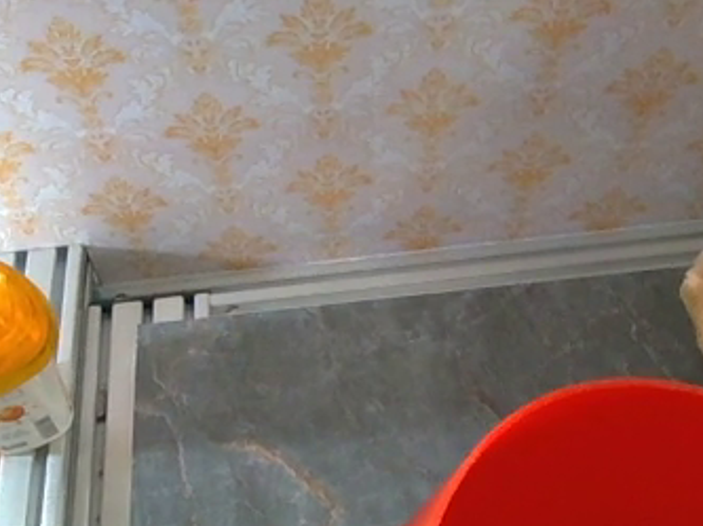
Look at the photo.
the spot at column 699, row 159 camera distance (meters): 0.605
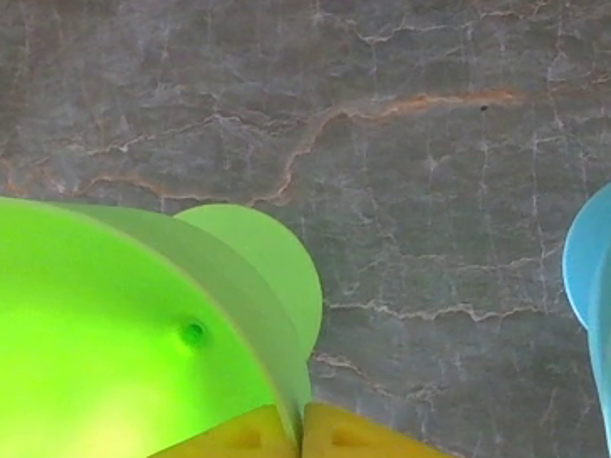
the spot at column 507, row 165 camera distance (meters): 0.252
